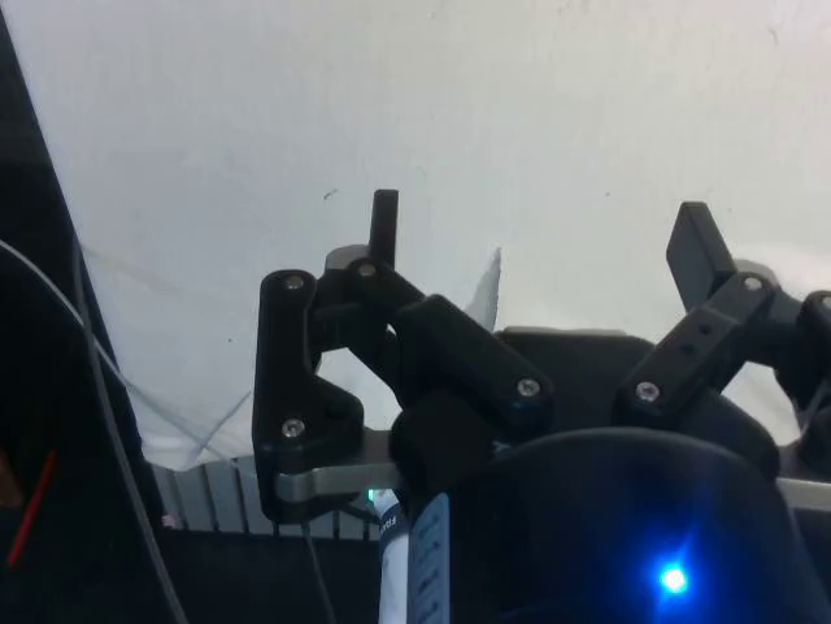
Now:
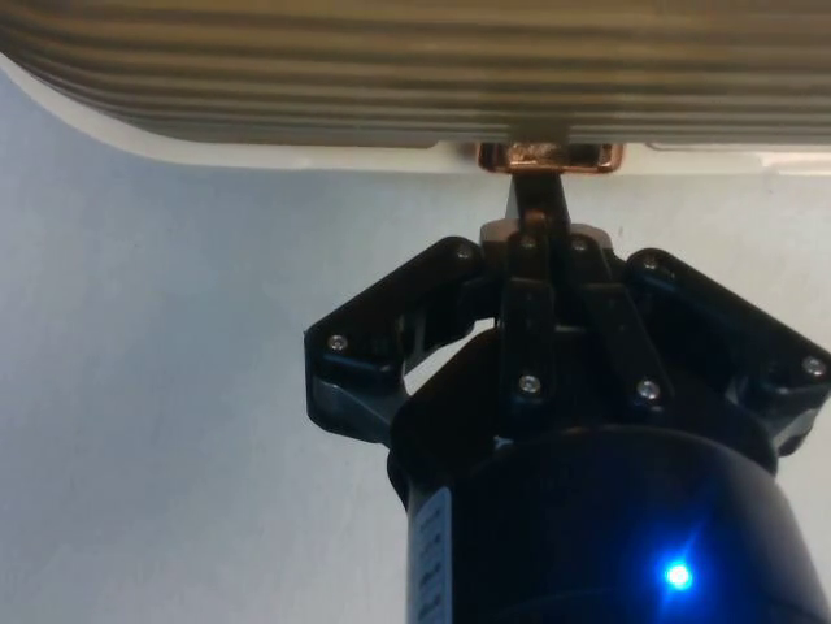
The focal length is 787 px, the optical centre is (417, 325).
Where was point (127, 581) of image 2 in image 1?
[163, 161]
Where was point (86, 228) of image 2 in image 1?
out of view
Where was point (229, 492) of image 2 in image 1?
[218, 73]
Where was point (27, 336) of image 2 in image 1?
out of view
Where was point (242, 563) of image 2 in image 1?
[245, 137]
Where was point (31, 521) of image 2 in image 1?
[77, 115]
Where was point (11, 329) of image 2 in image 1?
out of view
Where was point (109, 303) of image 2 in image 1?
out of view
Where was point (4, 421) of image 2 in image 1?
[32, 28]
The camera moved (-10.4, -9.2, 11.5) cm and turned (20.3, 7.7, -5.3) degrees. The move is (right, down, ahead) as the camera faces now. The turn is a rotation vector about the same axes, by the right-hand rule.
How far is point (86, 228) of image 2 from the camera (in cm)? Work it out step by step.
Match in image 1: out of view, so can't triangulate
Depth by eye ≈ 40.9 cm
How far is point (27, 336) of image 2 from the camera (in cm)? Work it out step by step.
Match in image 1: out of view, so can't triangulate
Depth by eye ≈ 43.3 cm
